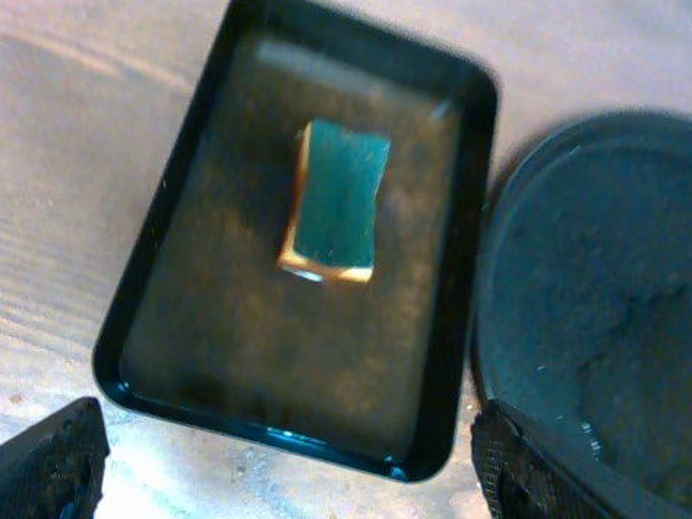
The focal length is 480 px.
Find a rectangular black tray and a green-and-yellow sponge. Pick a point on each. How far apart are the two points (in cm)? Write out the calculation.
Rectangular black tray: pixel (155, 243), depth ≈ 27.3 cm
Green-and-yellow sponge: pixel (340, 201), depth ≈ 28.0 cm
Gap across the image ≈ 10.9 cm
Depth gap = 28.0 − 27.3 = 0.7 cm
Straight-line distance = √(gap across the image² + depth gap²) = √(10.9² + 0.7²) = 10.9 cm
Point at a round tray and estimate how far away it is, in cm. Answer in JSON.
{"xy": [638, 285], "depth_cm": 34.2}
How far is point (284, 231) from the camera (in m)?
0.299
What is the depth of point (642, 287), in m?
0.342
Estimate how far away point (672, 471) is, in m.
0.305
